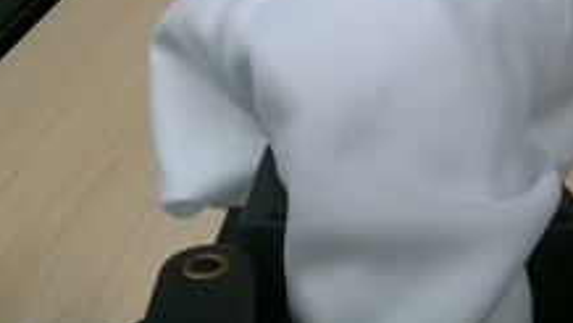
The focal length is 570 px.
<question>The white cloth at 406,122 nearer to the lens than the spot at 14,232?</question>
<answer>Yes.</answer>
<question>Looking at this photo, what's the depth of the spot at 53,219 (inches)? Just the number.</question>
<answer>14.5</answer>
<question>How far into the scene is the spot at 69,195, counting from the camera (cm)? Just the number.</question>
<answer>37.5</answer>
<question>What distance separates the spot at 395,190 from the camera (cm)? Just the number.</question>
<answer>6.6</answer>
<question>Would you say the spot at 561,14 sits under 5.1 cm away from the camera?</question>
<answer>No.</answer>
